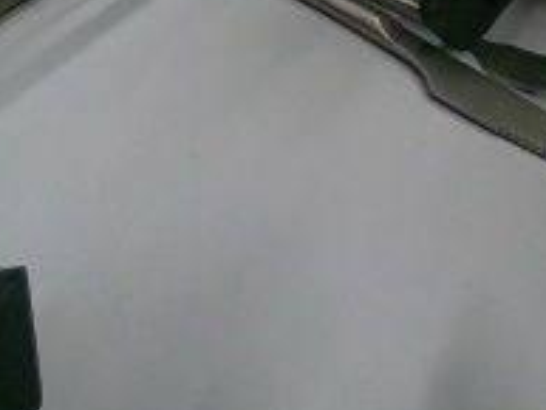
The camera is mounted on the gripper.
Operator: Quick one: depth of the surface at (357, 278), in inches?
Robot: Close to 6.2 inches.
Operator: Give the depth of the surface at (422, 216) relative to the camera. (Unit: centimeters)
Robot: It's about 17.3 centimeters away.
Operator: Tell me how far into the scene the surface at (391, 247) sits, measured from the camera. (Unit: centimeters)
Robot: Maybe 16.4 centimeters.
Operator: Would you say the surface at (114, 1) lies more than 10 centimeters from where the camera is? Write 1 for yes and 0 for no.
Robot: 1
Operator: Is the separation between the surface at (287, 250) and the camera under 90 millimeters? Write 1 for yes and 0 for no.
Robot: 0
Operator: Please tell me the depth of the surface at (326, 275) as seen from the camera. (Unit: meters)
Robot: Somewhere near 0.156 meters.
